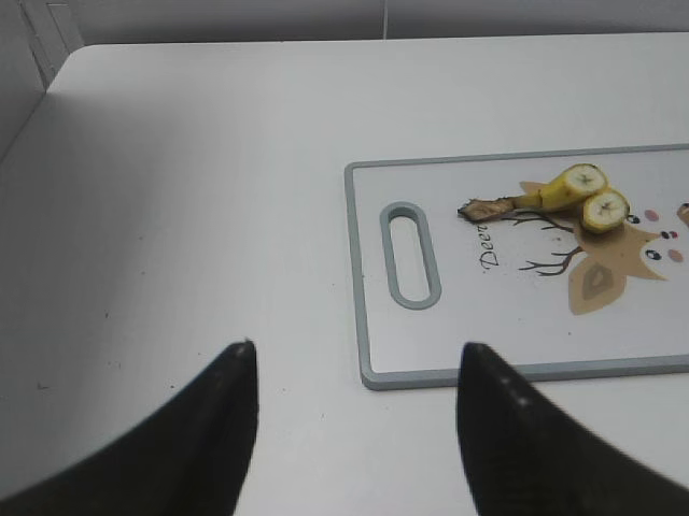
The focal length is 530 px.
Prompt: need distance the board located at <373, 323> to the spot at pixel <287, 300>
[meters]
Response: 0.070 m

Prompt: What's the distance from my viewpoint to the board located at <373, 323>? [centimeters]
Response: 39.1 cm

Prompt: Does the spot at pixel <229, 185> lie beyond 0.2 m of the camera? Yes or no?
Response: Yes

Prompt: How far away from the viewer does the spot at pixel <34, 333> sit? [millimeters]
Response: 397 mm

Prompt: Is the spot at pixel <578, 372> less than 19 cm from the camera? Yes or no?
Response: No

